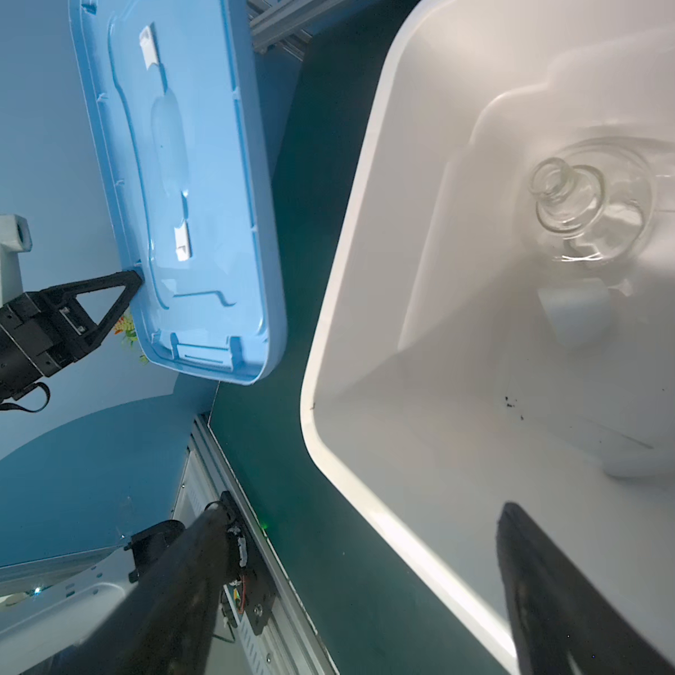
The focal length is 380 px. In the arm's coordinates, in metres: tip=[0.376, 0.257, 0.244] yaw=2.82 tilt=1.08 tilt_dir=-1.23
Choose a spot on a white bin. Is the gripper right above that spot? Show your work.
White bin: at (583, 64)
Spot straight below the gripper: (619, 469)
Gap right in the picture: about 0.046 m (as if seen from straight overhead; perspective puts the point's pixel left of the landing spot)
Gap up in the picture: about 0.187 m
Picture right, in the arm's axes = (cos(yaw), sin(yaw)) = (cos(2.82), sin(2.82)) = (-0.949, 0.316)
Picture up, in the arm's axes = (-sin(yaw), cos(yaw)) = (-0.316, -0.949)
Move = gap right * picture right + gap up * picture up = 0.046 * (-0.949, 0.316) + 0.187 * (-0.316, -0.949) = (-0.103, -0.163) m
Target = tip + move = (0.376, 0.257) + (-0.103, -0.163) = (0.273, 0.094) m
Length of the move = sqrt((-0.103)^2 + (-0.163)^2) = 0.193 m
Lined up (within 0.02 m)? 0.193 >= 0.02, so no
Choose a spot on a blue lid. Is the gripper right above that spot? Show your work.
Blue lid: at (167, 66)
Spot straight below the gripper: (619, 469)
Gap right in the picture: about -0.165 m
Gap up in the picture: about 0.255 m
Picture right, in the arm's axes = (cos(yaw), sin(yaw)) = (cos(2.82), sin(2.82)) = (-0.949, 0.316)
Picture up, in the arm's axes = (-sin(yaw), cos(yaw)) = (-0.316, -0.949)
Move = gap right * picture right + gap up * picture up = -0.165 * (-0.949, 0.316) + 0.255 * (-0.316, -0.949) = (0.076, -0.294) m
Target = tip + move = (0.376, 0.257) + (0.076, -0.294) = (0.452, -0.037) m
Length of the move = sqrt(0.076^2 + (-0.294)^2) = 0.304 m
Lined up (within 0.02 m)? 0.304 >= 0.02, so no
